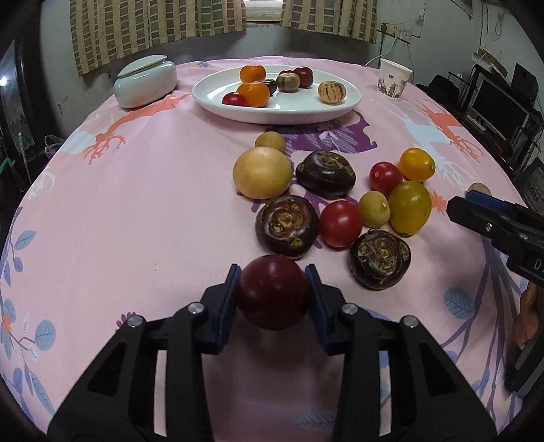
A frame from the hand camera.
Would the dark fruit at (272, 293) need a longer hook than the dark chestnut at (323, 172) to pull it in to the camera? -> no
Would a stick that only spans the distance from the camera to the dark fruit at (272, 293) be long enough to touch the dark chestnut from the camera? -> no
